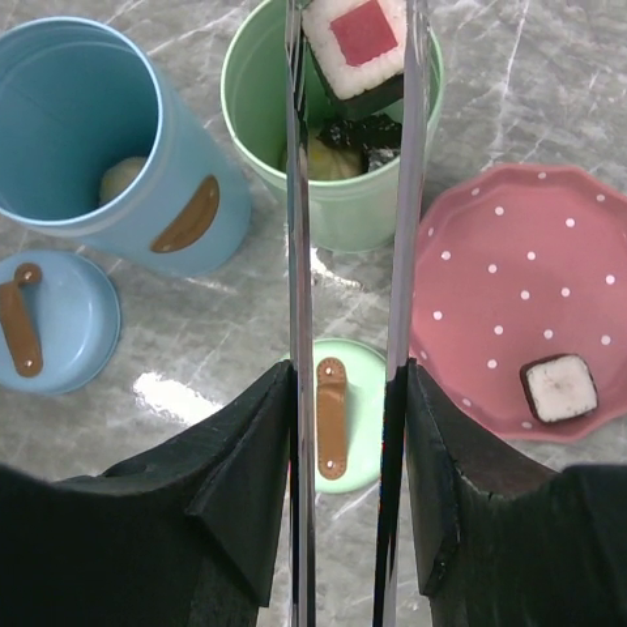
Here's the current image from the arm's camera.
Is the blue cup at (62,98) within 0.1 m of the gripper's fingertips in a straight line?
Nope

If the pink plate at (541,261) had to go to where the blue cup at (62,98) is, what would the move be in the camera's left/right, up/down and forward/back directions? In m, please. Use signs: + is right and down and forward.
[-0.302, -0.086, -0.080]

